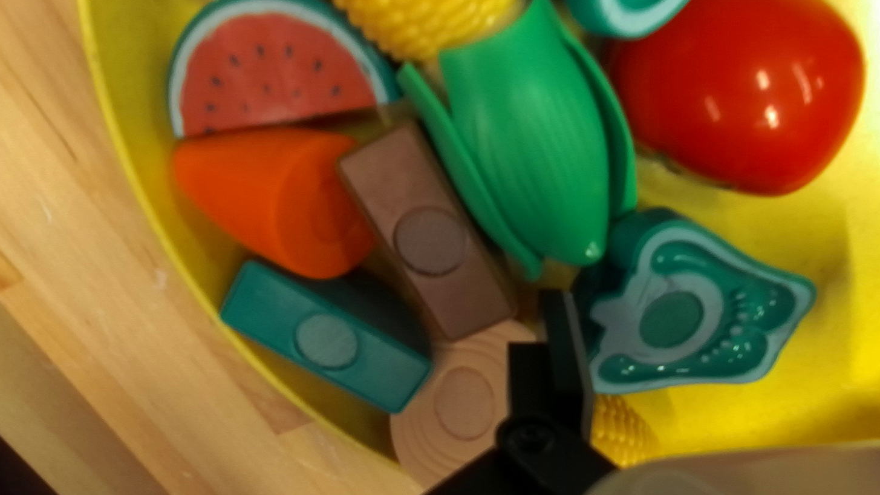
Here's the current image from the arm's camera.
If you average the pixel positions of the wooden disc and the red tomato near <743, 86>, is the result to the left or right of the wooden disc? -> right
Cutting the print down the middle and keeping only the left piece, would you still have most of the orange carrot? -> yes
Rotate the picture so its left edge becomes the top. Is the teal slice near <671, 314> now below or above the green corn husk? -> below
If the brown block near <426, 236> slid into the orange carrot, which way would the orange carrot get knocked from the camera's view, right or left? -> left
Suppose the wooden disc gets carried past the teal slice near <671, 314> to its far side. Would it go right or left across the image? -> right
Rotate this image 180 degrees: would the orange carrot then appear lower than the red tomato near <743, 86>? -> no
